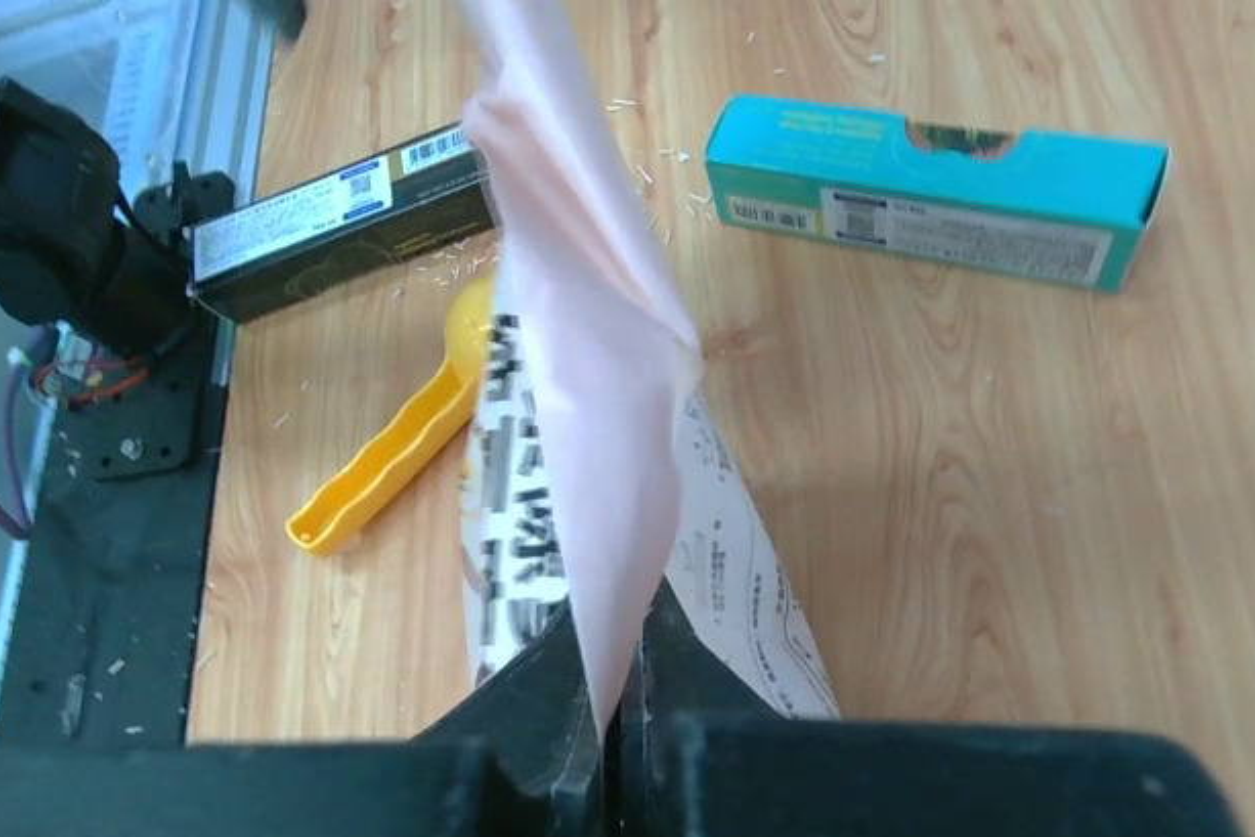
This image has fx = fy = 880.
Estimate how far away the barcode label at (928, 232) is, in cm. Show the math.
Real size ≈ 11.7 cm
Opposite edges: (826, 216), (1104, 260)
Size in the image = sqrt((1104 - 826)^2 + (260 - 216)^2) = 281 px
Depth = focal length * real size / size in the image = 880 * 11.7 / 281 = 36.6 cm
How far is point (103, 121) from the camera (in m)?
0.608
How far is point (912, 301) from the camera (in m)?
0.404
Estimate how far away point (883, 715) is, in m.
0.350
